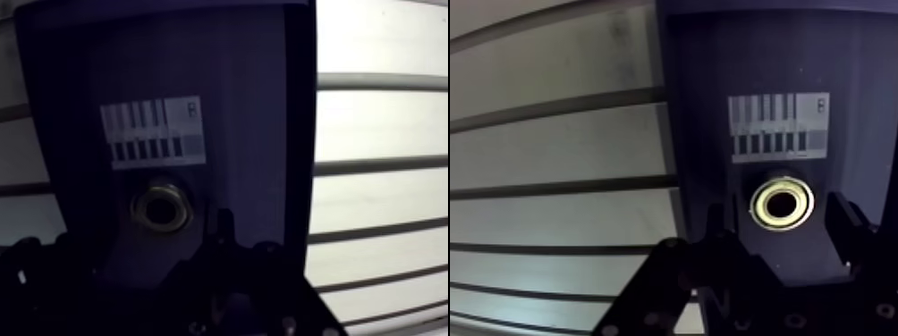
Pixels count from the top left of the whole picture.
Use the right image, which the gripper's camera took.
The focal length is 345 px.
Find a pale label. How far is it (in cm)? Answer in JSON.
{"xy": [779, 126], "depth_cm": 16.8}
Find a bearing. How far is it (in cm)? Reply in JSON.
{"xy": [782, 201], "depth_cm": 18.0}
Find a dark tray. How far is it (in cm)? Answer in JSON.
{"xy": [865, 107], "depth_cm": 16.3}
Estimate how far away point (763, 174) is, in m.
0.181
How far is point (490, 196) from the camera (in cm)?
19.7
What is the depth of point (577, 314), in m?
0.250
